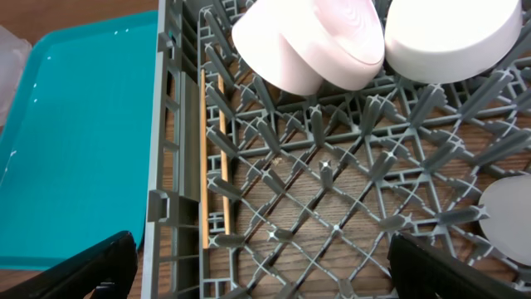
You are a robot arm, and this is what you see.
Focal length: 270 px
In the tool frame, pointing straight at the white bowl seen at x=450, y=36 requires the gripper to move up.
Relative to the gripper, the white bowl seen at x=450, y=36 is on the right.
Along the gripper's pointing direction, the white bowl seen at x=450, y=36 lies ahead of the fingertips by 18 cm.
